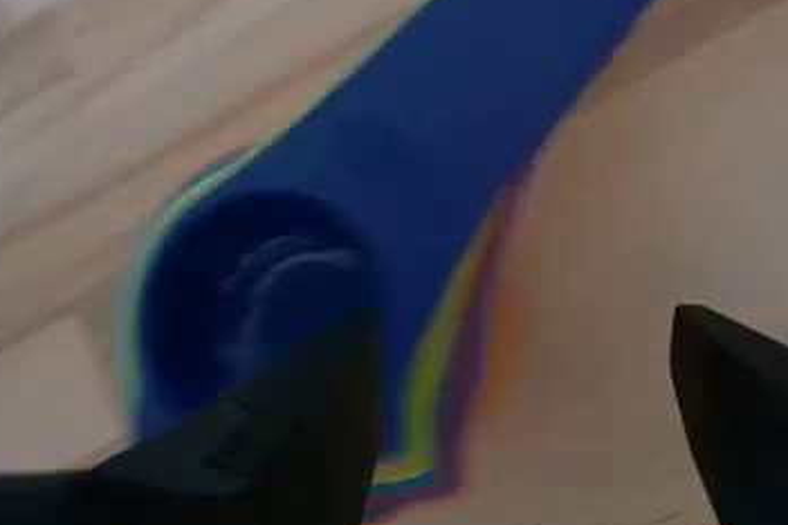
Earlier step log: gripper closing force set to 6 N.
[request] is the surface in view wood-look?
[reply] Yes, it has a light wood-grain look.
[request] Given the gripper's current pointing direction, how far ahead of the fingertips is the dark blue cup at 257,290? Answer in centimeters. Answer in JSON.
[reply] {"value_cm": 3.4}
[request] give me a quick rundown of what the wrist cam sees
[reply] A stack of nested, differently coloured measuring scoops lies on a light wood-grain surface, with a dark blue one on top. Two dark gripper fingers come in from the lower left and the right edge. The image is a bit dim and blurry.
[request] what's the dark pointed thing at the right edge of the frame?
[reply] It's one of the gripper's fingers.
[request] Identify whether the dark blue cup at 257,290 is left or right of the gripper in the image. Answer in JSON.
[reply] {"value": "left"}
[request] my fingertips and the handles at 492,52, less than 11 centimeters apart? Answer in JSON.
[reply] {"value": true}
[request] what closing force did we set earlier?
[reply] 6 N
